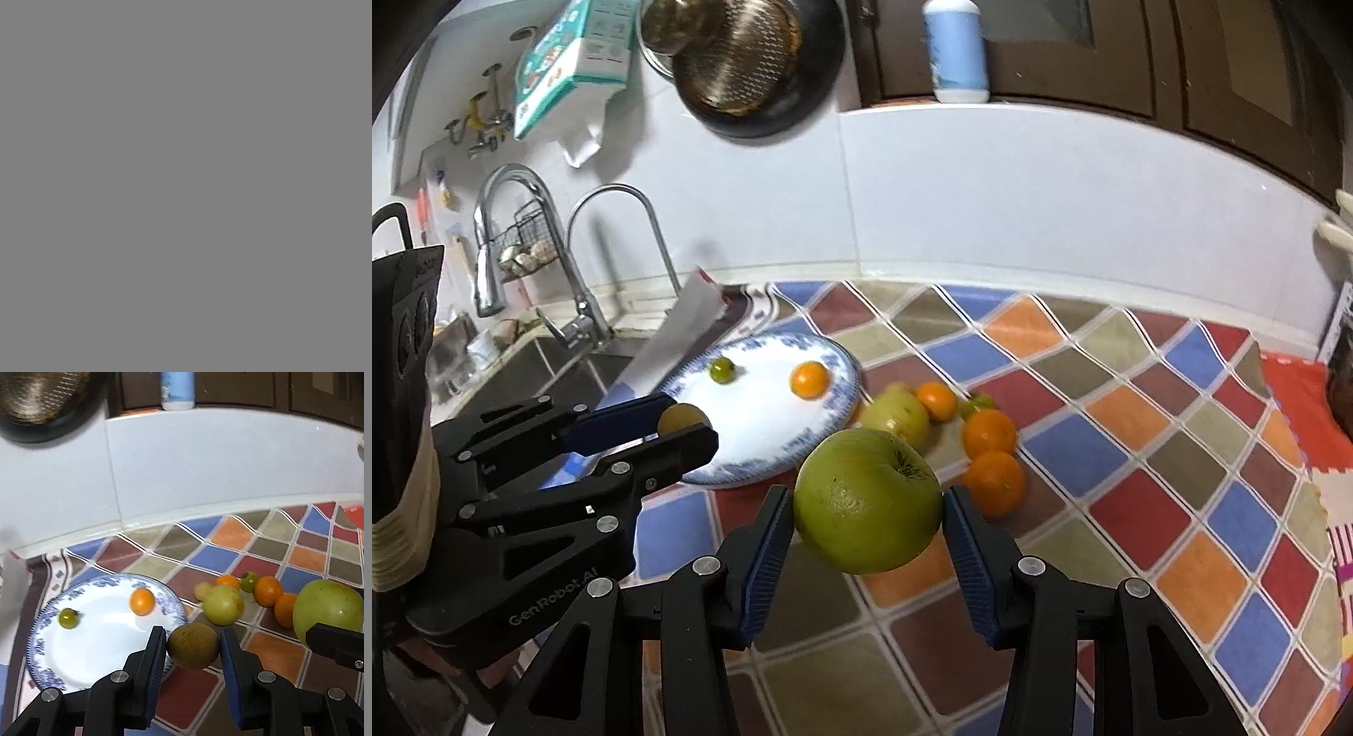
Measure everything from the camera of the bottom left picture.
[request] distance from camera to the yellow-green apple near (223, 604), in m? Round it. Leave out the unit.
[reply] 0.26
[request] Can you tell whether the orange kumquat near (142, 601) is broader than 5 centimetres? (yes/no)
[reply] no
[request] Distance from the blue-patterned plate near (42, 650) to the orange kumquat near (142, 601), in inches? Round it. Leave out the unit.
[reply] 6
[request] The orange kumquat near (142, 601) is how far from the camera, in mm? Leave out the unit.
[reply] 293
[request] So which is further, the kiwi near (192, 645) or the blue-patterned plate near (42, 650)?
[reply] blue-patterned plate
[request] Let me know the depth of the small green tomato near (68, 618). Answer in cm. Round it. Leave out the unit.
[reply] 28
